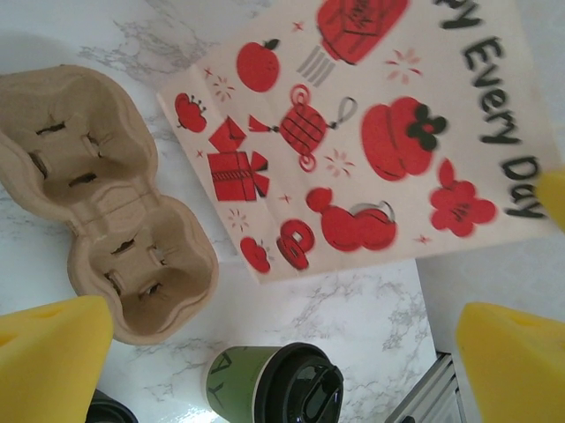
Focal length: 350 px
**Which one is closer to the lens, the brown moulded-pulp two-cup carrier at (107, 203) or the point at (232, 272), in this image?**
the brown moulded-pulp two-cup carrier at (107, 203)

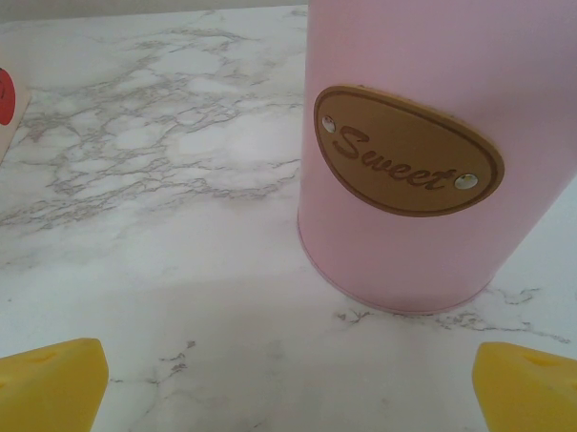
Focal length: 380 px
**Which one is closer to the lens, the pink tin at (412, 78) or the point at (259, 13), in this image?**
the pink tin at (412, 78)

